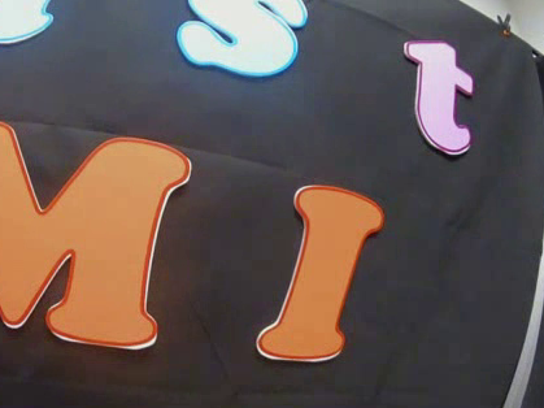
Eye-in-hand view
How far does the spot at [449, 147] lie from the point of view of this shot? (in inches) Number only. 29.0
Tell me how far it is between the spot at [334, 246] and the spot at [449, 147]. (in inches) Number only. 13.3
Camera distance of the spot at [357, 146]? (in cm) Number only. 64.8
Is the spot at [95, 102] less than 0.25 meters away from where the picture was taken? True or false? false
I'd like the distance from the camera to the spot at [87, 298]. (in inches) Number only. 18.6
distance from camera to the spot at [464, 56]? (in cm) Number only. 78.1
